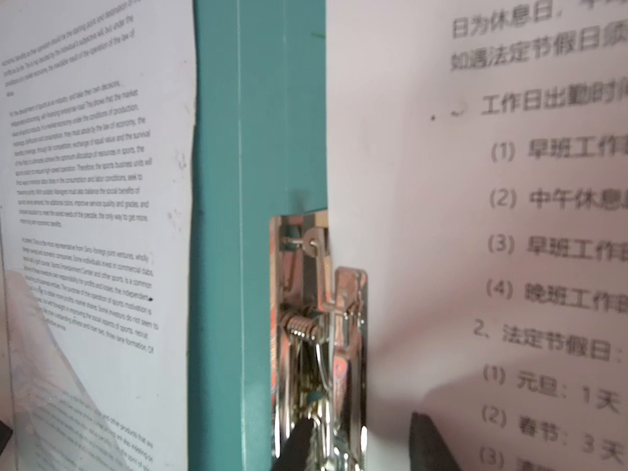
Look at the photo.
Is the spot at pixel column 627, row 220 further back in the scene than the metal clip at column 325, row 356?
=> No.
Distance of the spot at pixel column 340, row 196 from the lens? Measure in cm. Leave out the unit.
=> 10.2
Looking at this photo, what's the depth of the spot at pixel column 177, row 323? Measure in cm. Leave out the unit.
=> 15.3
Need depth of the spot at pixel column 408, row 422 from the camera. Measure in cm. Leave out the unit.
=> 9.3
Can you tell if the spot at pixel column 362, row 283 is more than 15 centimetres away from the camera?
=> No.
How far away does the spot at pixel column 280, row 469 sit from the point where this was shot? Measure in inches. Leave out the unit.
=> 3.0
